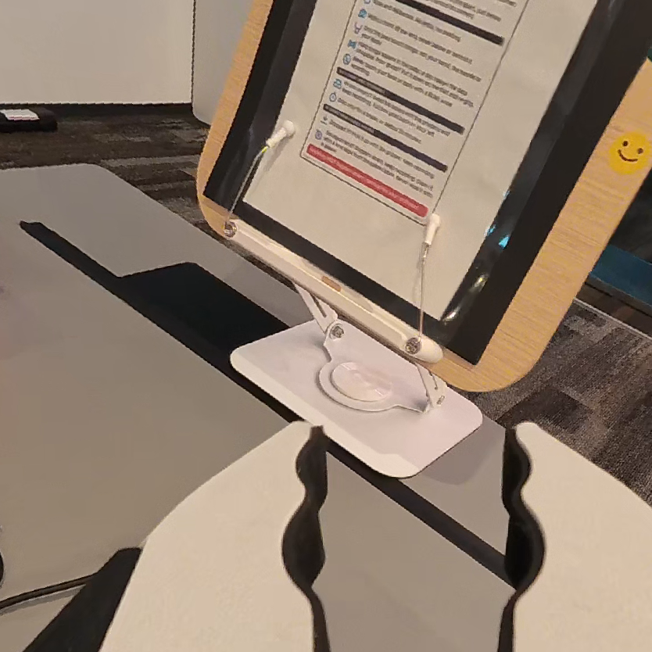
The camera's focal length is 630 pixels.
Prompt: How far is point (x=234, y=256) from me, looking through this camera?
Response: Around 33 inches.

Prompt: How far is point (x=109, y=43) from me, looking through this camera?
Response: Around 136 inches.

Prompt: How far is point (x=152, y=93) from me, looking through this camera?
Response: Around 146 inches.

